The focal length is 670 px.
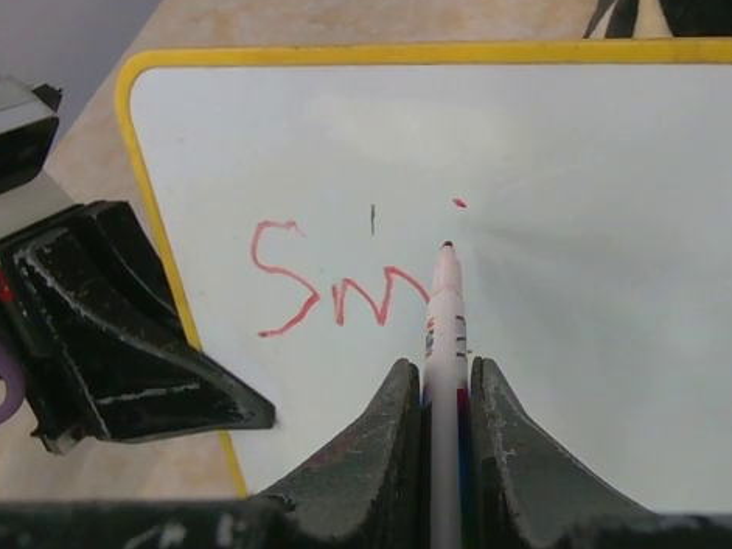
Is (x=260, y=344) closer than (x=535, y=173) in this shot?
No

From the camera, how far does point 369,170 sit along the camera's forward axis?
0.735 ft

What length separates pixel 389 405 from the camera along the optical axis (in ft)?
0.375

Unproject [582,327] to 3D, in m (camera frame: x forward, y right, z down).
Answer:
(0.209, 0.070, 0.017)

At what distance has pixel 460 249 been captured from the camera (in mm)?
220

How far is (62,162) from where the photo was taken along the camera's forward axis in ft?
2.156

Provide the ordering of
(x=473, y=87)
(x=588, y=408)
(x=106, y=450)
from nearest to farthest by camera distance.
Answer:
(x=473, y=87), (x=588, y=408), (x=106, y=450)

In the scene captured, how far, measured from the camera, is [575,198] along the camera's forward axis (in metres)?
0.191

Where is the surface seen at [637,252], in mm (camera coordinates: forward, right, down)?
(188, 80, -7)

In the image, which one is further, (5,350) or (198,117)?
(5,350)

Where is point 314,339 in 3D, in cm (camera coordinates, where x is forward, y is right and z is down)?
(27.4, -1.9, 2.6)

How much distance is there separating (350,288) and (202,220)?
66 mm

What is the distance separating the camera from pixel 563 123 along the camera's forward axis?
0.183 m

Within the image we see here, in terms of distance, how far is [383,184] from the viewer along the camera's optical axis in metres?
0.224

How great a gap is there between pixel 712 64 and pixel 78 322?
0.260 m

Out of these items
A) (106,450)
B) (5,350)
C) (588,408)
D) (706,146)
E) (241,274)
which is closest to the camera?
(706,146)

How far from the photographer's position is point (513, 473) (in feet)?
0.274

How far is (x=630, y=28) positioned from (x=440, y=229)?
17.6 centimetres

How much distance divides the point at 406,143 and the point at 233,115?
66 mm

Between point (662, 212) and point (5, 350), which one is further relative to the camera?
point (5, 350)

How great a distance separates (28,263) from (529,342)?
202 millimetres

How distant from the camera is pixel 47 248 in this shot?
293 millimetres

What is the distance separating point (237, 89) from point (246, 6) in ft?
1.530
